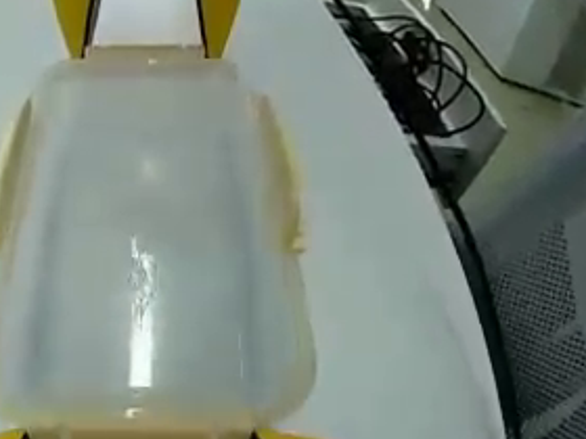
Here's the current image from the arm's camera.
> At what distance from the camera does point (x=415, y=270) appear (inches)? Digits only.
10.1
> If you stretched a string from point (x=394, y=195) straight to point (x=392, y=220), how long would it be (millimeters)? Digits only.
21
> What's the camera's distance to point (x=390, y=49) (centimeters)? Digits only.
60.6
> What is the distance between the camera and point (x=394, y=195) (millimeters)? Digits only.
289
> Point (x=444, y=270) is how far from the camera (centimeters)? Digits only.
26.3
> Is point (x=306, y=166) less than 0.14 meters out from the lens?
No.
